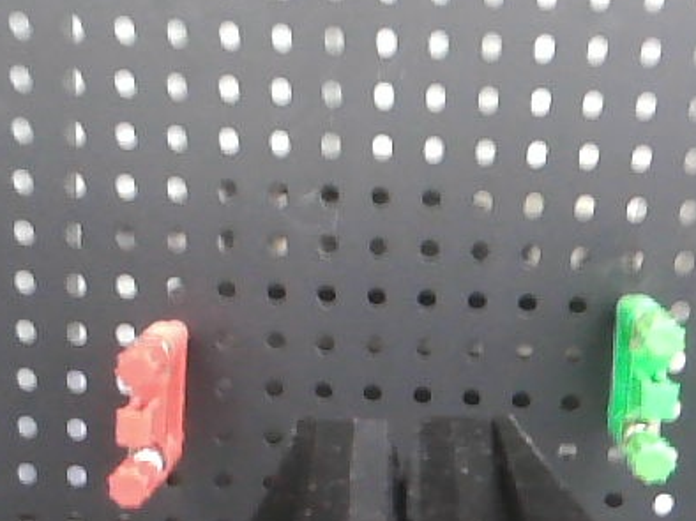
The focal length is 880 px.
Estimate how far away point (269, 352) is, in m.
0.29
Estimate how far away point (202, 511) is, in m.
0.29
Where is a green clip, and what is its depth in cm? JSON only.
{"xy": [647, 382], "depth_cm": 25.7}
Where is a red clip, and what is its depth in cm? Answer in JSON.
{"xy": [149, 408], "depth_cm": 25.6}
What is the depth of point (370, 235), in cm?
28.3
